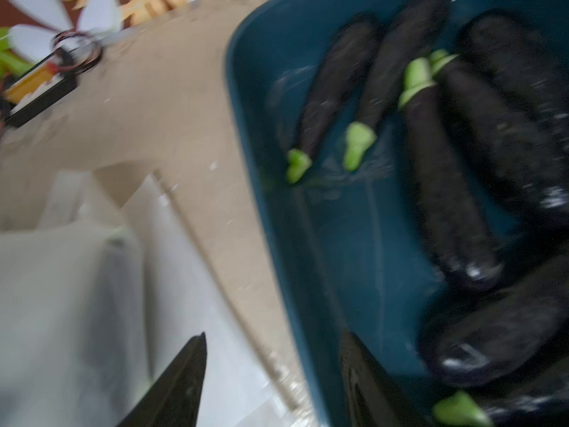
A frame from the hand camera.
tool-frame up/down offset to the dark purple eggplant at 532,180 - Up 3.5 cm.
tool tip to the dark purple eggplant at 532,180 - 19.8 cm.
